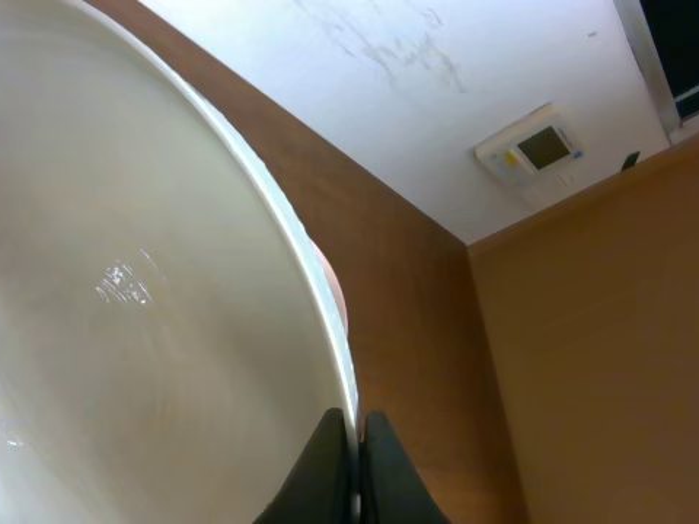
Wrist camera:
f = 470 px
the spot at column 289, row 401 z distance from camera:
10.7 centimeters
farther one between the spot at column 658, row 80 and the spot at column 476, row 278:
the spot at column 476, row 278
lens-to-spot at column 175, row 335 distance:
11.5 centimeters
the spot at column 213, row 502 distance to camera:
12.4 centimeters
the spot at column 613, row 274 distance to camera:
73.8 centimeters
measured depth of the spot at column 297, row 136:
61.3 centimeters
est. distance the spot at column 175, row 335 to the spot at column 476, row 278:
81.6 centimeters
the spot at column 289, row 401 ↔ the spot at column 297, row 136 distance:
54.5 centimeters
